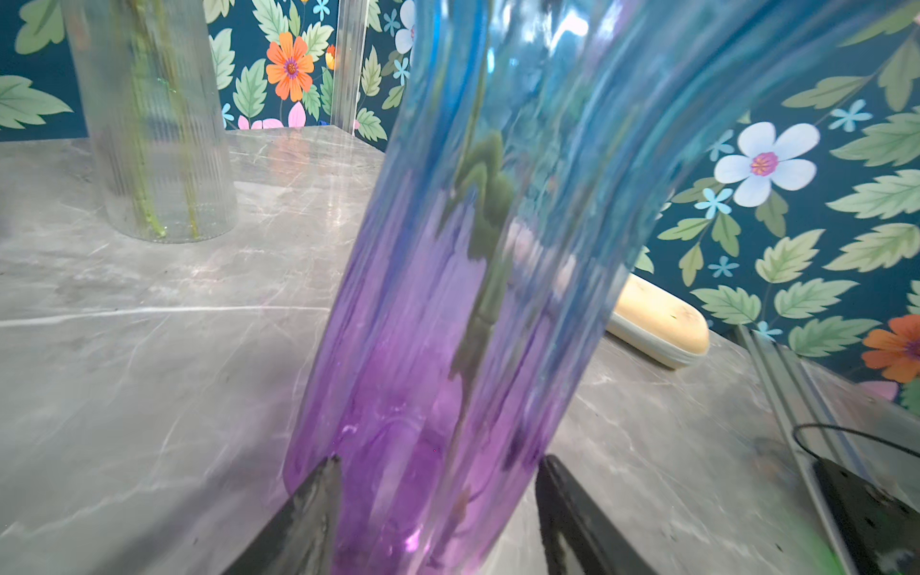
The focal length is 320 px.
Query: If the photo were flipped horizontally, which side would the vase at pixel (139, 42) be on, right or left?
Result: Right
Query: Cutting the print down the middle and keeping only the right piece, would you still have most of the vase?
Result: No
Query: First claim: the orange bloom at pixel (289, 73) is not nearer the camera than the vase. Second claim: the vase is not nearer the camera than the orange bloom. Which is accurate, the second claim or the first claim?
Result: The first claim
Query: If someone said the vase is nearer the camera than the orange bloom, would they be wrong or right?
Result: Right
